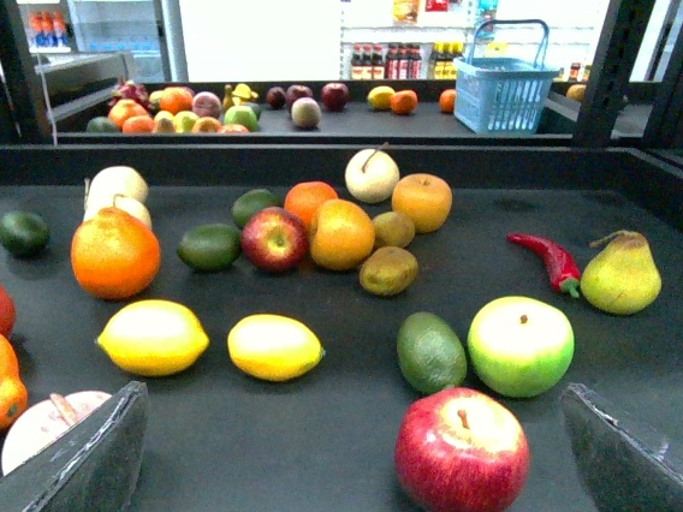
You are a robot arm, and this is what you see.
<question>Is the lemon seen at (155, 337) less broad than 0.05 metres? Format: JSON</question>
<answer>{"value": false}</answer>
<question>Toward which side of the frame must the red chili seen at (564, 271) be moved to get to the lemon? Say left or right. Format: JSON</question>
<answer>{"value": "left"}</answer>
